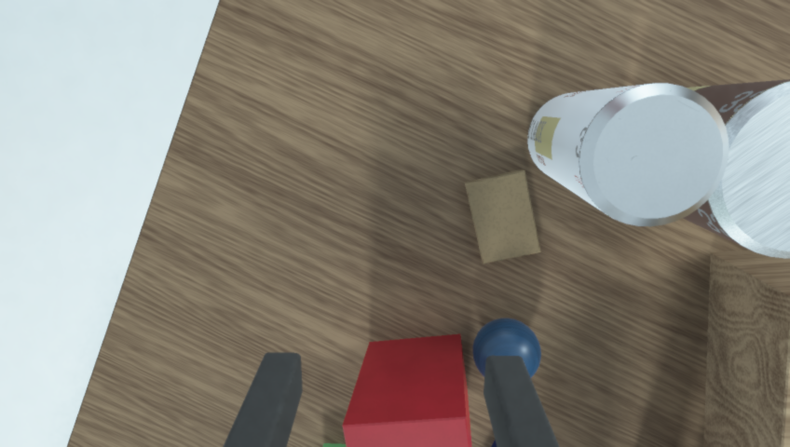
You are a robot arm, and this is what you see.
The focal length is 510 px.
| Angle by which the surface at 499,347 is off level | 37 degrees |
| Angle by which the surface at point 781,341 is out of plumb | 0 degrees |
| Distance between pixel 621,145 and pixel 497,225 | 14 cm |
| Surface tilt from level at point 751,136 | 0 degrees |
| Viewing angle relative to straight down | 14 degrees |
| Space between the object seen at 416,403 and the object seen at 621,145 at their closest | 12 cm |
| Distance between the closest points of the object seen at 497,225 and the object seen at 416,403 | 5 cm |
